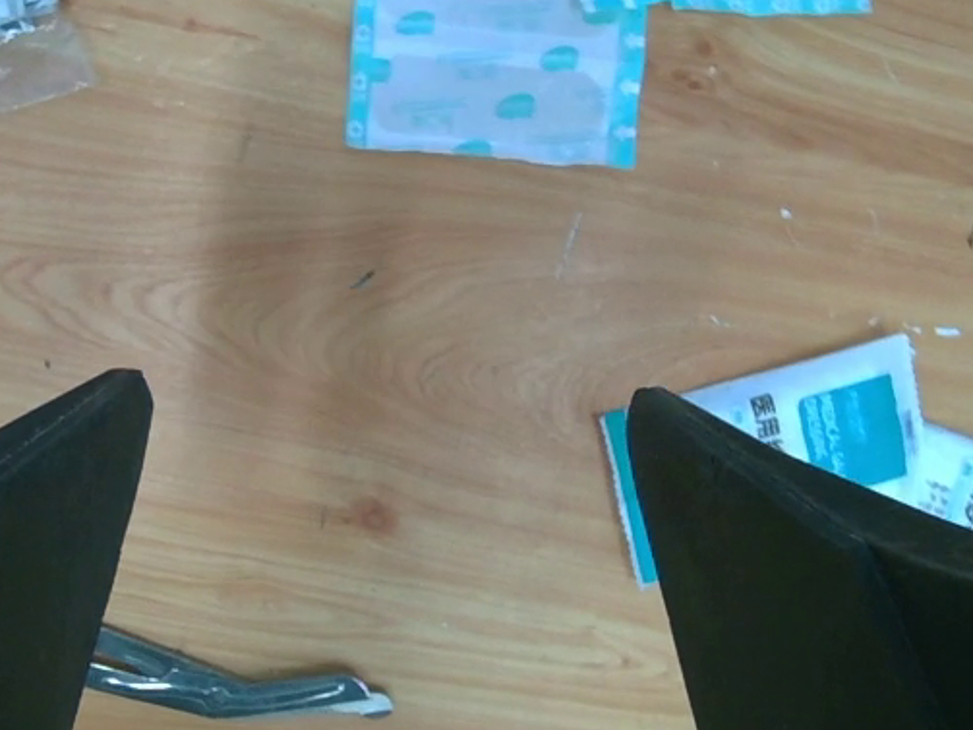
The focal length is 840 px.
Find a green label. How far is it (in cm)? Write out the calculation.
Position in the image: (848, 415)
Endpoints: (808, 446), (901, 425)
Span in pixels = √((901 - 808)² + (446 - 425)²) = 95 px
True span ≈ 3.1 cm
Depth = focal length · true span / span in pixels = 840 · 3.1 / 95 = 27.4 cm
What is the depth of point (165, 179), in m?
0.246
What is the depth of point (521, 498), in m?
0.267
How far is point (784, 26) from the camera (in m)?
0.256
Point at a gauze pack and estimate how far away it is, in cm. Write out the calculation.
Position in the image: (496, 74)
Endpoints: (352, 36), (643, 60)
Span in pixels = √((643 - 352)² + (60 - 36)²) = 292 px
True span ≈ 8.8 cm
Depth = focal length · true span / span in pixels = 840 · 8.8 / 292 = 25.3 cm
